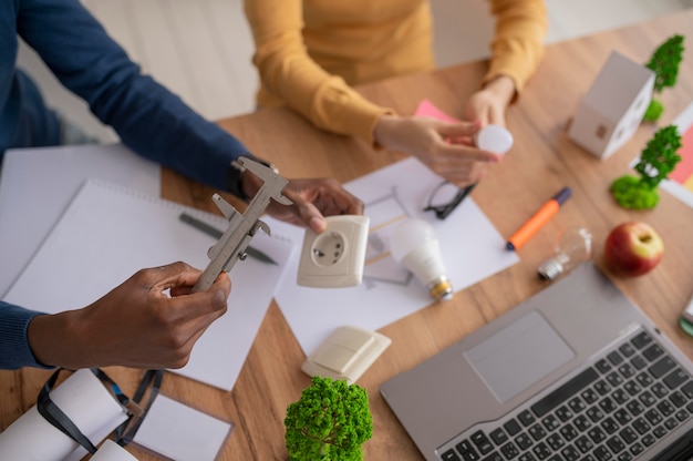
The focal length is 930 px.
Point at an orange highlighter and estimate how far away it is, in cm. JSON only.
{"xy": [538, 219], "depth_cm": 124.7}
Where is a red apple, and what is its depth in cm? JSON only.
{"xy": [632, 249], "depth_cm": 118.8}
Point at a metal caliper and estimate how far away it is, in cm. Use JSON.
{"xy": [241, 223], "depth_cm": 100.1}
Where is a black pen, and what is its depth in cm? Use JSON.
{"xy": [218, 235], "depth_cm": 122.0}
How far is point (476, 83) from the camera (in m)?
1.408
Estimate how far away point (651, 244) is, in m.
1.195
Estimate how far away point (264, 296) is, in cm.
117.8
